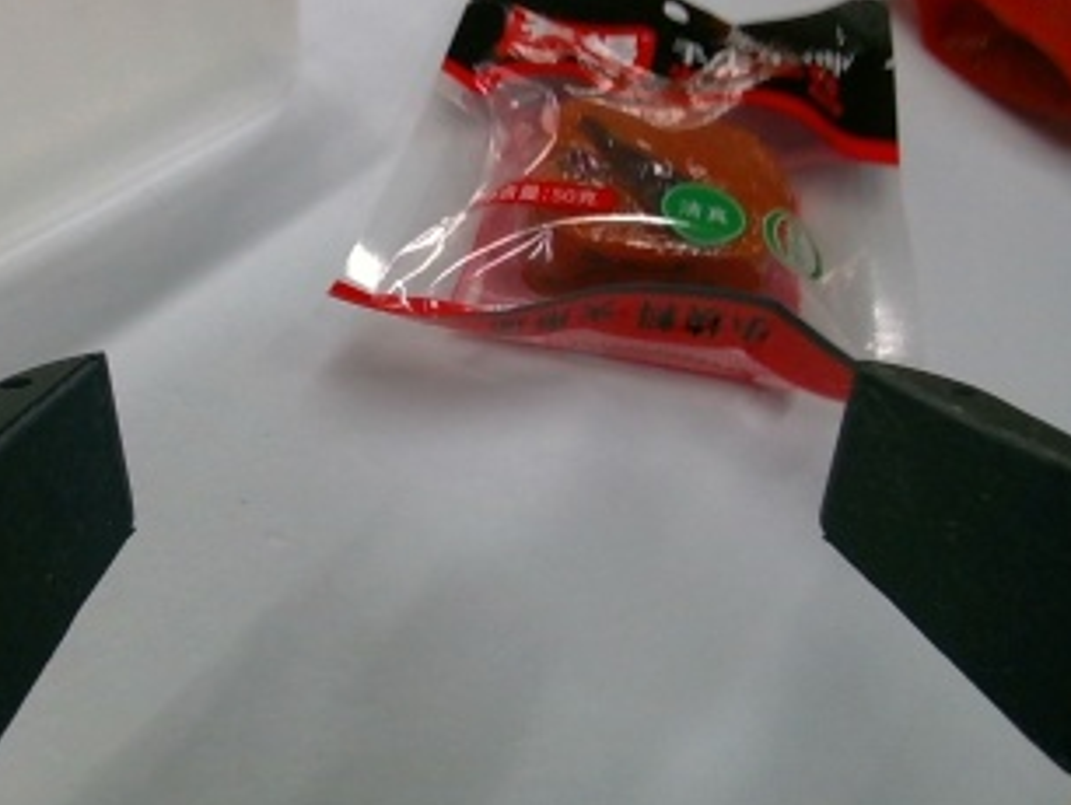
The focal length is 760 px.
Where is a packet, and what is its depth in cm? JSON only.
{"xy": [642, 208], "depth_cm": 15.4}
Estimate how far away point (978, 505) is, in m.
0.074
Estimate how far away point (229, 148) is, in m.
0.201
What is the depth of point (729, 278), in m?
0.149
